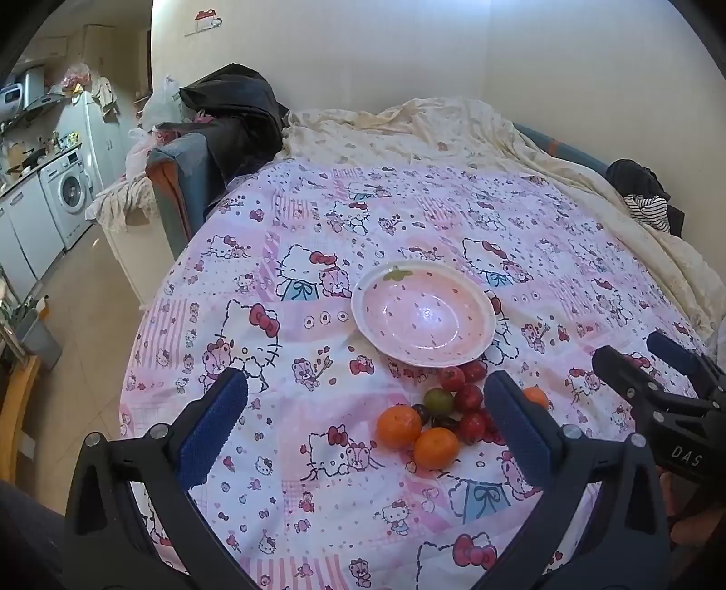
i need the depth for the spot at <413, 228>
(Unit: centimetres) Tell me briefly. The camera is separated from the spot at <413, 228> by 54.9 centimetres.
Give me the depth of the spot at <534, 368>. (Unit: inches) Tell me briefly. Looking through the camera, the spot at <534, 368> is about 12.0 inches away.
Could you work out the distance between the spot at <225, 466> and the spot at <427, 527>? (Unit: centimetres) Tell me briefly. The spot at <225, 466> and the spot at <427, 527> sit about 18.1 centimetres from each other.
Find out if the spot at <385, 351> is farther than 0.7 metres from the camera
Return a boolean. false
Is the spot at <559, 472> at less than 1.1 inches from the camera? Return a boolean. false
